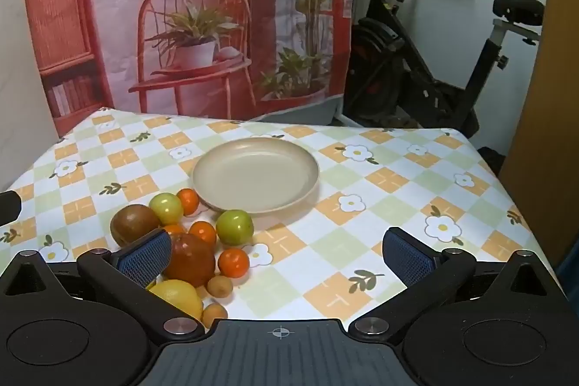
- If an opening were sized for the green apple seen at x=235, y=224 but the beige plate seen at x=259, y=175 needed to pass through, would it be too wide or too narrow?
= too narrow
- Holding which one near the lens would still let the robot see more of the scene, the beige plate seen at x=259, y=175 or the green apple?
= the green apple
